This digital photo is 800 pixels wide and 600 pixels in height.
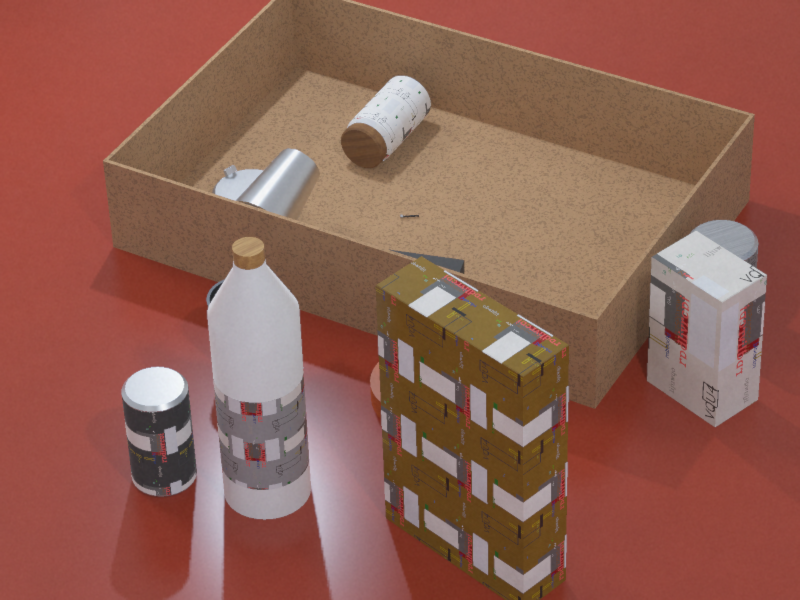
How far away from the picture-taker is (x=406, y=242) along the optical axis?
10.113ft

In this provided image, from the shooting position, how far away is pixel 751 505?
274.3cm

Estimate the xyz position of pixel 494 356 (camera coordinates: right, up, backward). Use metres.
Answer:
(0.085, -0.051, -2.469)

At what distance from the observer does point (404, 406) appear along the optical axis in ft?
8.587

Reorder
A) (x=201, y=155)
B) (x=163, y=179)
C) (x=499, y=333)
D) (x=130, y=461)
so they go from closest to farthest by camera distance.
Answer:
(x=499, y=333) → (x=130, y=461) → (x=163, y=179) → (x=201, y=155)

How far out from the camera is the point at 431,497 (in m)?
2.660

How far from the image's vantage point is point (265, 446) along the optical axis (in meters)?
2.686

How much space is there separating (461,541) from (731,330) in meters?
0.356

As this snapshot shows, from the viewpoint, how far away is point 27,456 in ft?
9.283

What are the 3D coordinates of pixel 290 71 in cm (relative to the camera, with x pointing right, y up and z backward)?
(-13.3, 27.7, -334.7)

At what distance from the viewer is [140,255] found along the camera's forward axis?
10.109 feet

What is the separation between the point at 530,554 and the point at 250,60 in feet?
2.906

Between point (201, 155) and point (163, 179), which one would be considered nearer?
point (163, 179)

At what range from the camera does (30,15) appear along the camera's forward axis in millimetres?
3468

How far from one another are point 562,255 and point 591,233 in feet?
0.169

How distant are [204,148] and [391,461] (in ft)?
2.170

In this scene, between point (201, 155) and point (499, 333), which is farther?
point (201, 155)
